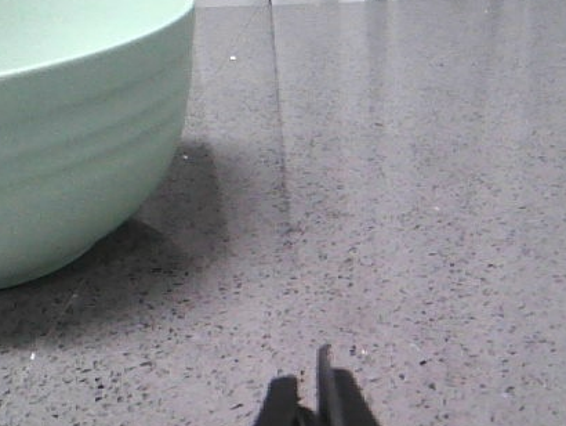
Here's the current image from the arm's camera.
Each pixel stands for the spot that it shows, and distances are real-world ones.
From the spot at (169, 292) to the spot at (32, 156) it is 82 mm.
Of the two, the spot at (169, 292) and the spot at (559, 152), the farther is the spot at (559, 152).
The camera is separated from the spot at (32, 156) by 215 mm.
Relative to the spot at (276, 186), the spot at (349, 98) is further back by 112 mm.
